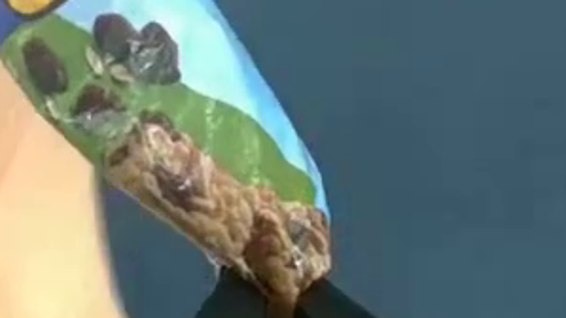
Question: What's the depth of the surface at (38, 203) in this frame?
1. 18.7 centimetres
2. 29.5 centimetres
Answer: 1.

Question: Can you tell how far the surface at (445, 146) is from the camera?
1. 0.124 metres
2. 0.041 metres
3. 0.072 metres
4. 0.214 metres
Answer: 4.

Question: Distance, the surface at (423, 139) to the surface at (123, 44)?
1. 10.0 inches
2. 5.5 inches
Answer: 2.

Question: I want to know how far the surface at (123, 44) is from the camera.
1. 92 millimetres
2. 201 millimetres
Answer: 1.

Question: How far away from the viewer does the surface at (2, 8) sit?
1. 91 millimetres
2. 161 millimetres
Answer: 1.

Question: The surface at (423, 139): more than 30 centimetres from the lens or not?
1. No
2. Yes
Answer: 1.

